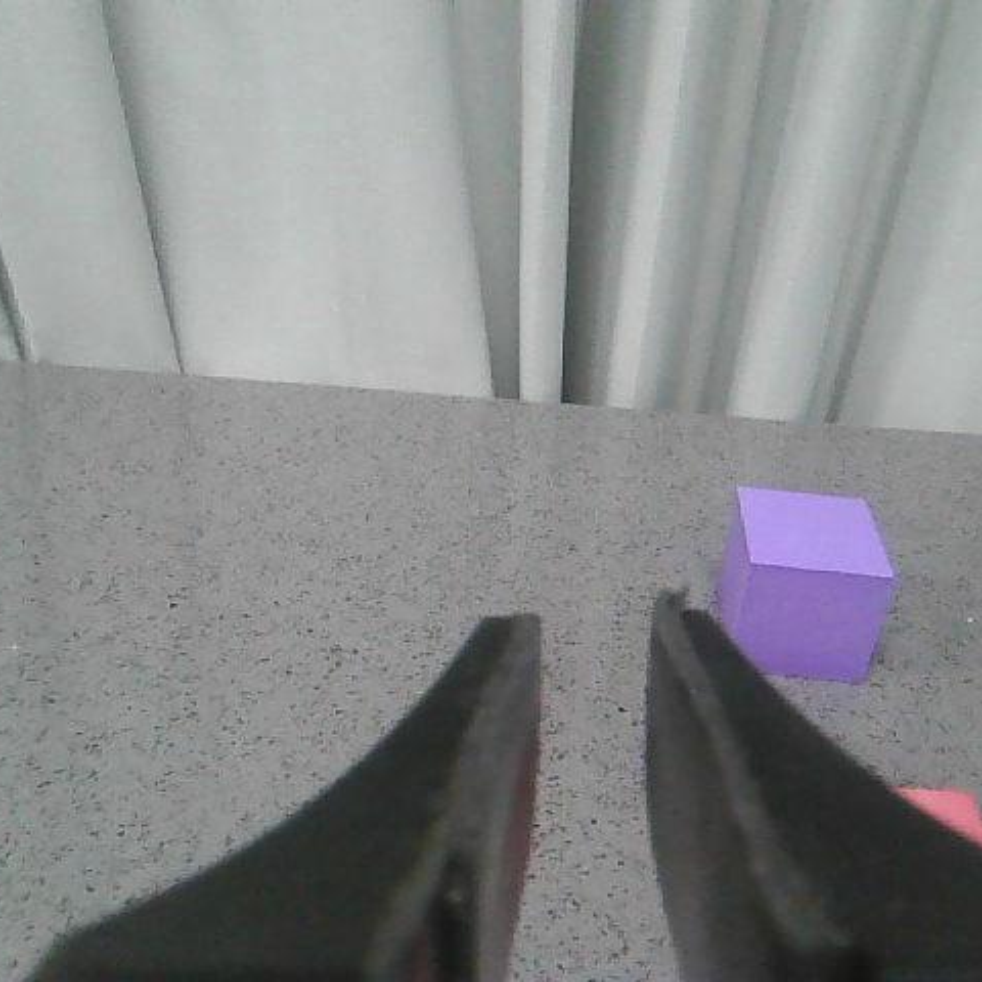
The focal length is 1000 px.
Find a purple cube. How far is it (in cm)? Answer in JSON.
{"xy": [807, 582], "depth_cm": 42.2}
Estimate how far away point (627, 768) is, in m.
0.395
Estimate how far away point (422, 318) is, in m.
0.630
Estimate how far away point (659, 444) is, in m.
0.622
